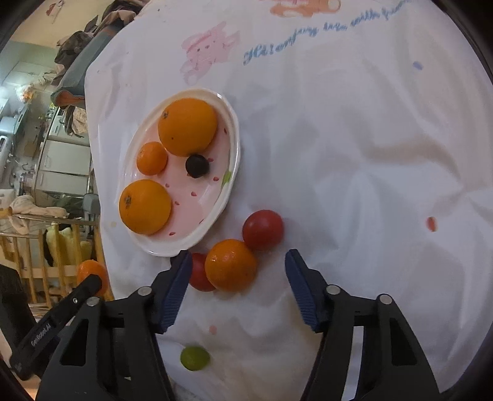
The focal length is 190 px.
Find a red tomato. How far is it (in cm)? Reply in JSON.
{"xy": [262, 231], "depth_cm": 13.3}
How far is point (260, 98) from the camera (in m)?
0.158
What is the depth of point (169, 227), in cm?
20.7
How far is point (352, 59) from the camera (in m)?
0.110
